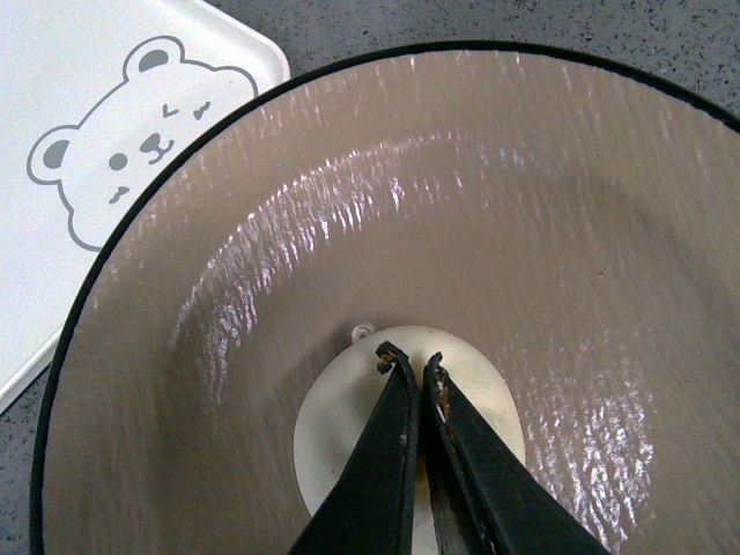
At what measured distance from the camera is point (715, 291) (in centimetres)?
11.9

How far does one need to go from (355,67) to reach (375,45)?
8.2 centimetres

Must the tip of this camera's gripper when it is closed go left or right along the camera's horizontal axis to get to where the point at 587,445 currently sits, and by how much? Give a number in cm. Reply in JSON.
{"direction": "right", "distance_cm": 4.9}

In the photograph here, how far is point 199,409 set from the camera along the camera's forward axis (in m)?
0.142

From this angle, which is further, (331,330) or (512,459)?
(331,330)

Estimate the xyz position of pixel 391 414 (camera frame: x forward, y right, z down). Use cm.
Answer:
(8.0, 0.4, 2.2)

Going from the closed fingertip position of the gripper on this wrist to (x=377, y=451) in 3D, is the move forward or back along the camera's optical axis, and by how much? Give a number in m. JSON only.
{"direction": "back", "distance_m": 0.030}

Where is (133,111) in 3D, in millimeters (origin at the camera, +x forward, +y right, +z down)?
(228, -118, -86)

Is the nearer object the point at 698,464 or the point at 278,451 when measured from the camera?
the point at 698,464

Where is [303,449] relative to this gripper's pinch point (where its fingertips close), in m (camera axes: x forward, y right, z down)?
(0.006, -0.024, 0.017)

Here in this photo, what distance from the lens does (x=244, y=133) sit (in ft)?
0.485

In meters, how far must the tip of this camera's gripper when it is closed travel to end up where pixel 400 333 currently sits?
0.015

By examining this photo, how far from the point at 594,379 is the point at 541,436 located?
0.072ft

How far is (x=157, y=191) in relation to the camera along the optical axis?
14.5 cm

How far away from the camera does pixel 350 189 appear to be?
0.506 ft

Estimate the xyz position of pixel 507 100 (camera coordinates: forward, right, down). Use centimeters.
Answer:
(14.0, 4.2, -5.6)

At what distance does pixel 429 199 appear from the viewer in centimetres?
15.2

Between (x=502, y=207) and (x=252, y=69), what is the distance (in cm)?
14.7

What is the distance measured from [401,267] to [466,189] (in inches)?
1.30

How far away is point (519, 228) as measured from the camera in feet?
0.475

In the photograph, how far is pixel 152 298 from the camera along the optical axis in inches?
5.59

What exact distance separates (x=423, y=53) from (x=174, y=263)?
0.102m

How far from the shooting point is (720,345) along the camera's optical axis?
117 millimetres

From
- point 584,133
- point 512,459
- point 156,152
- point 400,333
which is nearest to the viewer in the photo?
point 512,459

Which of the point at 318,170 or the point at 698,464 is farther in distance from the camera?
the point at 318,170

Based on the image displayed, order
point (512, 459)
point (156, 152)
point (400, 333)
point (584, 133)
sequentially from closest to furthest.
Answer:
point (512, 459), point (400, 333), point (584, 133), point (156, 152)

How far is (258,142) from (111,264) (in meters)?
0.059
